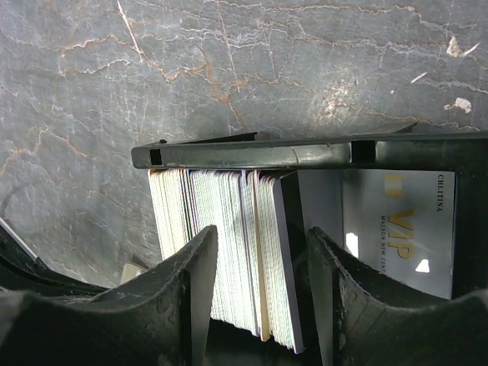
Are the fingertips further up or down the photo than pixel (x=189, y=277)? Up
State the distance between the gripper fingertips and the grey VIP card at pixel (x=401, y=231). 7.6 cm
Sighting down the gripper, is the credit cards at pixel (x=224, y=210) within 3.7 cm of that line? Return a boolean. True
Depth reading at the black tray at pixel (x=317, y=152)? 10.7 cm
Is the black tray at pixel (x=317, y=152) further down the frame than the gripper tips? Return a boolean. False
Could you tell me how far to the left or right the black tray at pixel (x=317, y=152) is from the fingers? Right 1.9 cm
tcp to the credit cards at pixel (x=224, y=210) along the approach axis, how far 1.6 cm
